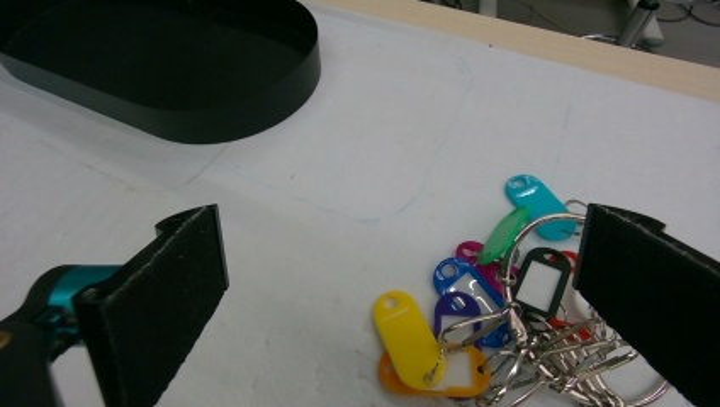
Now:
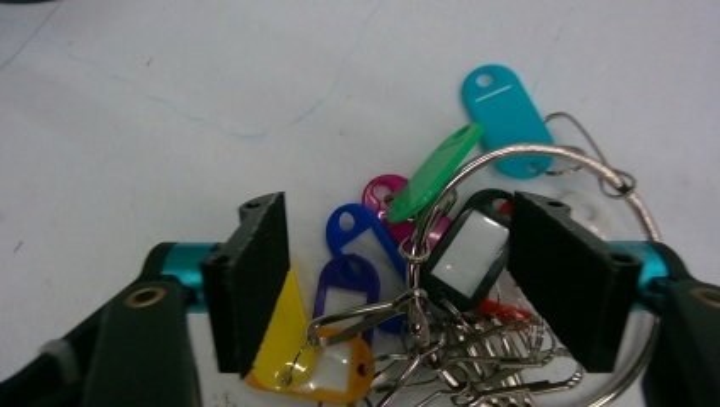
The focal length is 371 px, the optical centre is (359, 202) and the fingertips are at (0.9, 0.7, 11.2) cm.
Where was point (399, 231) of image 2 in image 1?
[489, 271]
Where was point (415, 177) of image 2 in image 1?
[489, 239]
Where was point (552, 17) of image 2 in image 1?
[551, 148]
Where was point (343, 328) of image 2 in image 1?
[462, 339]
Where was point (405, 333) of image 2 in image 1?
[505, 344]
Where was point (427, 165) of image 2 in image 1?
[496, 232]
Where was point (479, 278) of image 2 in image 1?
[549, 300]
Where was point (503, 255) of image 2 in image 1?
[563, 283]
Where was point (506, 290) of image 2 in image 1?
[570, 312]
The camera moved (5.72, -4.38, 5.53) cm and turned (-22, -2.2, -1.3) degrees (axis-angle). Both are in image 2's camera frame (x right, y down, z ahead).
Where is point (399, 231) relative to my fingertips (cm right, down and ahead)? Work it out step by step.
Same point in image 1: (489, 271)
Lens distortion: small
Without the rotation = (489, 271) rotated by (22, 2.2, 1.3) degrees = (506, 130)
Shift in x = 506 - 399 = 107 px
Pixels from centre = 506 - 359 = 147 px
Depth = (focal length * move right - pixels from centre * move ahead) / shift = (371 * 5.72 - 147 * 5.53) / 107 = (2122.12 - 812.91) / 107 = 1309.21 / 107 = 12.2 cm
Right of the camera = (x - centre x) * depth / focal length = (399 - 359) * 12.2 / 371 = 1.3 cm
Down from the camera = (y - centre y) * depth / focal length = (231 - 202) * 12.2 / 371 = 1.0 cm
Offset = (right, down, depth) - fingertips = (1.3, 1.0, 12.2) - (0.9, 0.7, 11.2) = (0.4, 0.3, 1.0) cm
Between the fingers? maybe
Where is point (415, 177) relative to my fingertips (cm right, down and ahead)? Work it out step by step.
Same point in image 1: (489, 239)
Lens distortion: small
Without the rotation = (489, 239) rotated by (22, 2.2, 1.3) degrees = (511, 96)
Shift in x = 511 - 415 = 96 px
Pixels from centre = 511 - 359 = 152 px
Depth = (focal length * move right - pixels from centre * move ahead) / shift = (371 * 5.72 - 152 * 5.53) / 96 = (2122.12 - 840.56) / 96 = 1281.56 / 96 = 13.3 cm
Right of the camera = (x - centre x) * depth / focal length = (415 - 359) * 13.3 / 371 = 2.0 cm
Down from the camera = (y - centre y) * depth / focal length = (177 - 202) * 13.3 / 371 = -0.9 cm
Offset = (right, down, depth) - fingertips = (2.0, -0.9, 13.3) - (0.9, 0.7, 11.2) = (1.1, -1.6, 2.1) cm
Between the fingers? no
